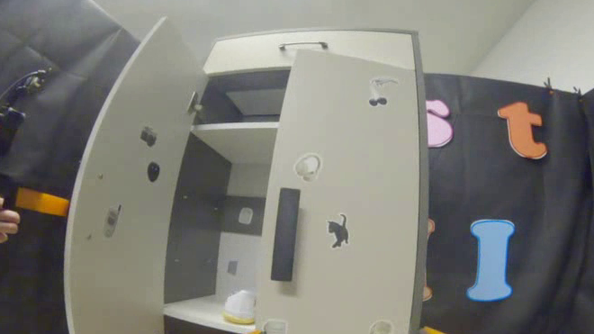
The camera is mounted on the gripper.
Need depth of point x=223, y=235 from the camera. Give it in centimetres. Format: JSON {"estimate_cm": 80.0}
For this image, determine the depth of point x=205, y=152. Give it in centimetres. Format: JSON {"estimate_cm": 72.0}
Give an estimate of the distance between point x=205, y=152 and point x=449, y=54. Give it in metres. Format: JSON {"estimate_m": 2.316}
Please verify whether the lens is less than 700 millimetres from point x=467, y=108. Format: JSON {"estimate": false}
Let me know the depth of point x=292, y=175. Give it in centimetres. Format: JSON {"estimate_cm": 46.9}
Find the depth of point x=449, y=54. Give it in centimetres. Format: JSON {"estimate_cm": 208.7}
